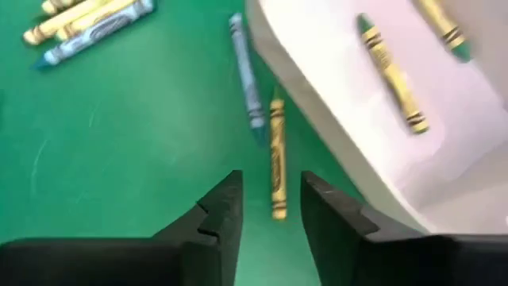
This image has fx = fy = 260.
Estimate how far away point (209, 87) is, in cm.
17.6
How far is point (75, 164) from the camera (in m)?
0.17
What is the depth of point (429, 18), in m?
0.18
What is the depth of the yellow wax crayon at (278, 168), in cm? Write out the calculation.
Actual size ≈ 8.0 cm
Edge pixels: (276, 98), (280, 219)
Size in the image = √((280 − 276)² + (219 − 98)²) = 121 px
Depth = focal length × actual size / size in the image = 260 × 8.0 / 121 = 17.2 cm
